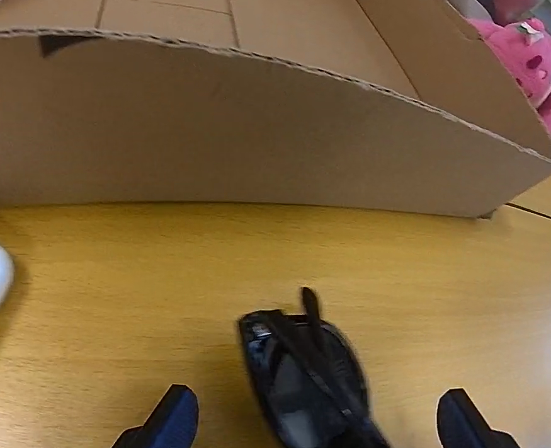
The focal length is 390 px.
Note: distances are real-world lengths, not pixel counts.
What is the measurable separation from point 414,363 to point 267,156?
11.5cm

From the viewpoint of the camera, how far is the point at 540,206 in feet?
1.135

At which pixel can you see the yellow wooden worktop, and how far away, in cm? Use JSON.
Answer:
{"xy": [126, 291], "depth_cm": 12.9}

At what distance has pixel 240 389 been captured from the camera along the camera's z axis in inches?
4.98

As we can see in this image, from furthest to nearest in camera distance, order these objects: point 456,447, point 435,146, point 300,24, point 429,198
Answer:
point 300,24 → point 429,198 → point 435,146 → point 456,447

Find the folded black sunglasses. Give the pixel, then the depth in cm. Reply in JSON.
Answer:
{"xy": [315, 392], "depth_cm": 12.0}

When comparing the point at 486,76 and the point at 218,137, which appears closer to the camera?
the point at 218,137

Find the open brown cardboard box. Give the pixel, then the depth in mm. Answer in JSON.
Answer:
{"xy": [189, 121], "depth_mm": 108}

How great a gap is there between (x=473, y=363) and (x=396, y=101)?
0.150 meters

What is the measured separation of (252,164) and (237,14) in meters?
0.178

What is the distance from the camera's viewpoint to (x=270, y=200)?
170 mm

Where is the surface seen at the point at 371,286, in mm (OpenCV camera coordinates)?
(46, 29, 178)

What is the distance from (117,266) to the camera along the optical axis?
133 millimetres

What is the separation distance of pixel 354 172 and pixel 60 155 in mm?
113

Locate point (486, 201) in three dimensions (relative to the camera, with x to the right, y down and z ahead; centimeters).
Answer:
(13.4, -1.8, 22.2)

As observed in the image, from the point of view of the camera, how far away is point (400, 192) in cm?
18.7

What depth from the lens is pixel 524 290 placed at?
24.3 cm

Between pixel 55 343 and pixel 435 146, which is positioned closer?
pixel 55 343

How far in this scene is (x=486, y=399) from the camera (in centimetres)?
17.1

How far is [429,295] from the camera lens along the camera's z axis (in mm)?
192
